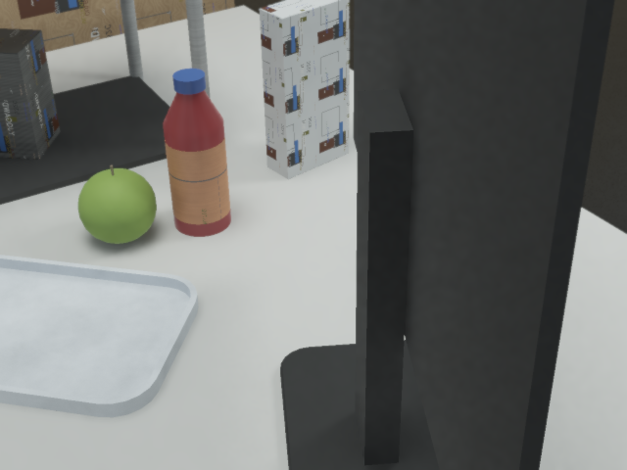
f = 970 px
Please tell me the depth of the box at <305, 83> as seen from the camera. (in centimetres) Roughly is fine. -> 101 centimetres
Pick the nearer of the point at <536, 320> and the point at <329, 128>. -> the point at <536, 320>
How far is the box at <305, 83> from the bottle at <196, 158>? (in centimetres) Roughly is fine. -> 16 centimetres
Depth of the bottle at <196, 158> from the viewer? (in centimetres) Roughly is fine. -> 92 centimetres
